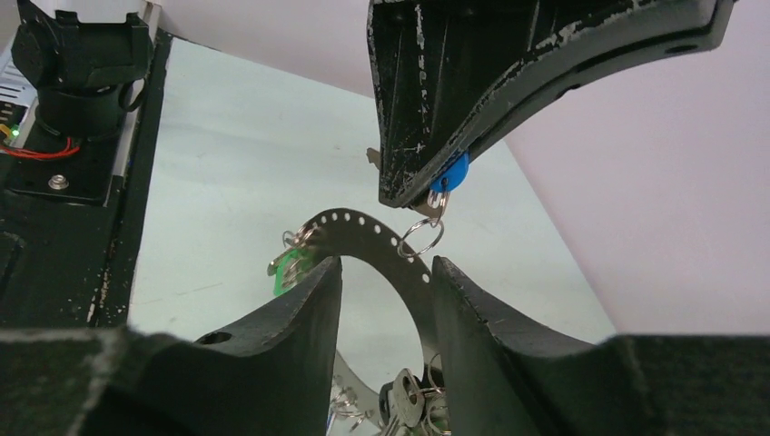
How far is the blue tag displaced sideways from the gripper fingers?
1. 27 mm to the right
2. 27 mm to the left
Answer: 1
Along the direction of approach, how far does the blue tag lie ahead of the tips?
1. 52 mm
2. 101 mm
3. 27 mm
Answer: 3
